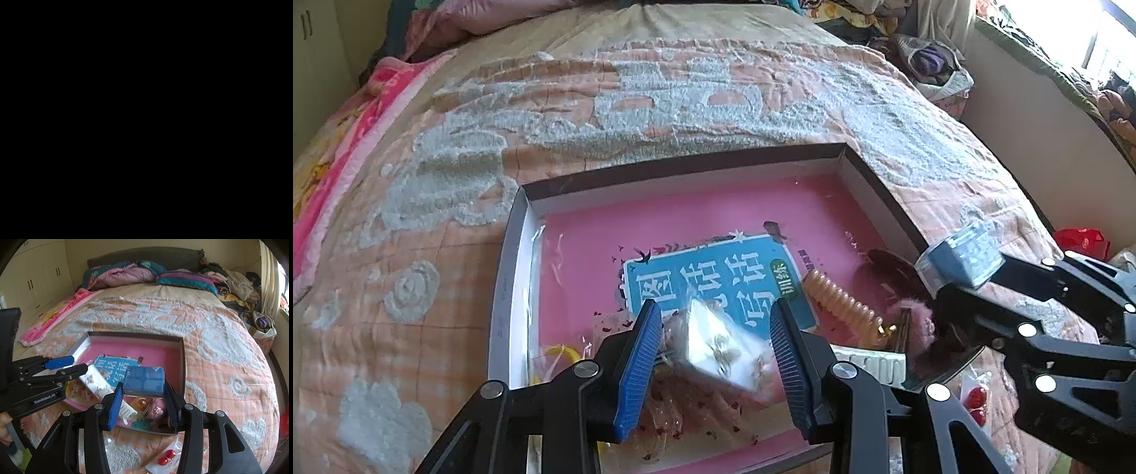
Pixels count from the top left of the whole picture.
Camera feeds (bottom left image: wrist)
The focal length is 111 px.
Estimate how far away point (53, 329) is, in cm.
49.3
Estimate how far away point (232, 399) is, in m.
0.17
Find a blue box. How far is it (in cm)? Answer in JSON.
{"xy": [143, 382], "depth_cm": 10.3}
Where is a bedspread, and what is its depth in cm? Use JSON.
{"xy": [225, 365], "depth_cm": 23.7}
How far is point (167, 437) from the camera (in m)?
0.15
